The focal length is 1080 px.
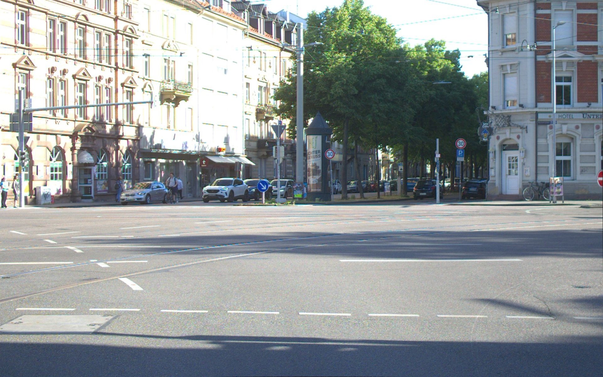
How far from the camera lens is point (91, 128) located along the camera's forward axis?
67.8 m

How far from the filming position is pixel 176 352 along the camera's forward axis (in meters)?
8.69

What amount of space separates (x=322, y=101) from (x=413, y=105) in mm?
9584

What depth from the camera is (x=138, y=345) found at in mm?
8881

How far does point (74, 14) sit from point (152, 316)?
5820 centimetres

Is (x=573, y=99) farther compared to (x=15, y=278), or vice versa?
(x=573, y=99)

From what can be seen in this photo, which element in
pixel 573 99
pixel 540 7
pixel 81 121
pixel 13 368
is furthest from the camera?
pixel 81 121

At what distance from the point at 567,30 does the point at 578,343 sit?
50.6 meters

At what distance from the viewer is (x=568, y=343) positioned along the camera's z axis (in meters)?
9.48

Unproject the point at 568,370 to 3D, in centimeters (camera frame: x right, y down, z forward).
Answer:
(207, 142, 829)

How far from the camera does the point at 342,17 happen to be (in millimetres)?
68332

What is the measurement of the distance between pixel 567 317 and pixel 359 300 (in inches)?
91.7

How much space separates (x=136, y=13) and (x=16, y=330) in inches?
2666

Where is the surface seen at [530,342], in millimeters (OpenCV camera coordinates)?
(2040, 1383, 9498)

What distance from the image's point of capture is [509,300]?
12406 millimetres

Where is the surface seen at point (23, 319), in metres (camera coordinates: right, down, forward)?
(-2.64, 1.28, 10.29)

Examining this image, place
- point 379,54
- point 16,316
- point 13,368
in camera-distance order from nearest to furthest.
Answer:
1. point 13,368
2. point 16,316
3. point 379,54

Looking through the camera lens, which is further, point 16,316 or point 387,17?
point 387,17

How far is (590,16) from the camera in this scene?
5750cm

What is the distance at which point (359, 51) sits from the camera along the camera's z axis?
6789 cm

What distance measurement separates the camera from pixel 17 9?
6006 centimetres

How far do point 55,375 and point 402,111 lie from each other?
62.7m
